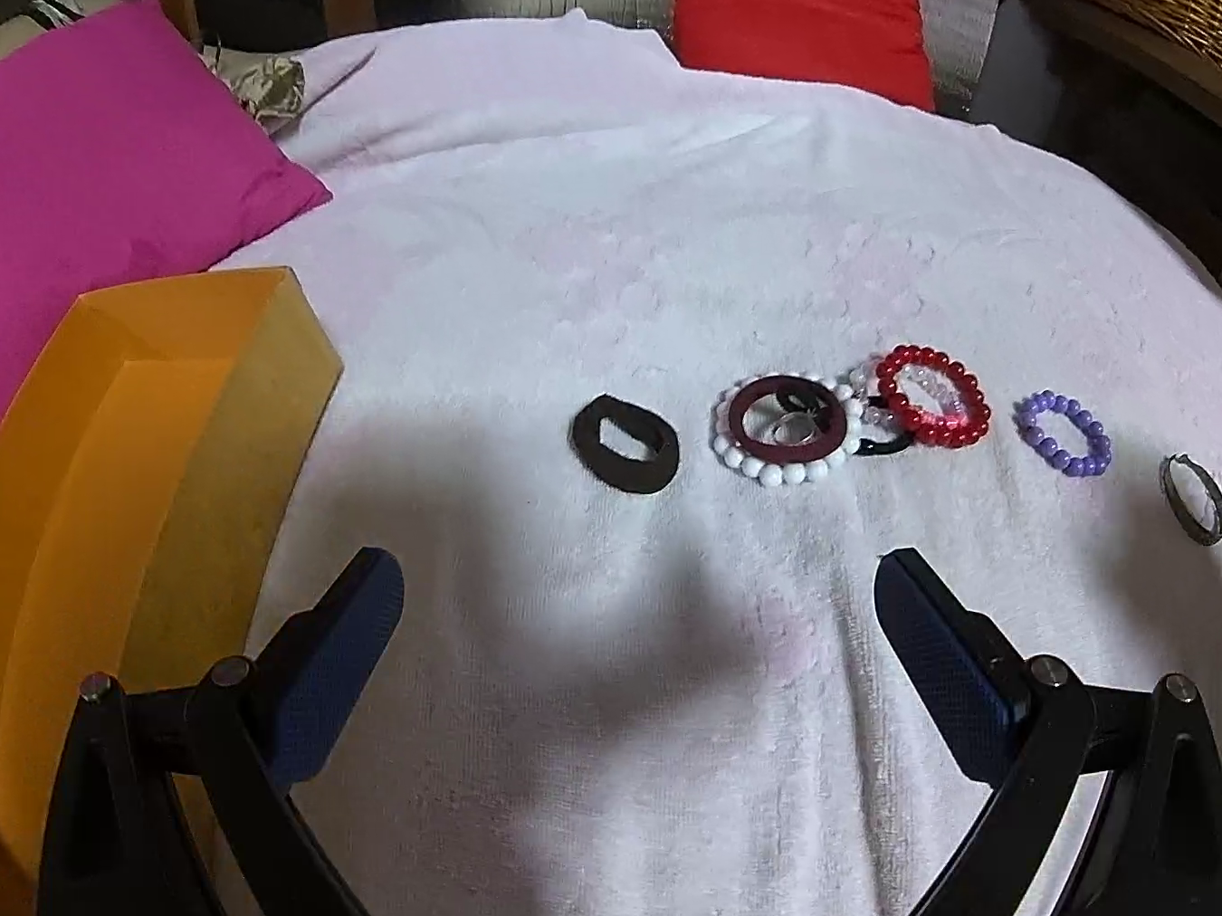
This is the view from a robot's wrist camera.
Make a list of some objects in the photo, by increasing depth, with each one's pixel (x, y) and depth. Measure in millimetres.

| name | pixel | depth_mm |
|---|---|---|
| purple bead bracelet | [1099, 458] | 208 |
| black hair tie | [620, 472] | 217 |
| red bead bracelet | [954, 432] | 225 |
| black hair tie | [795, 398] | 238 |

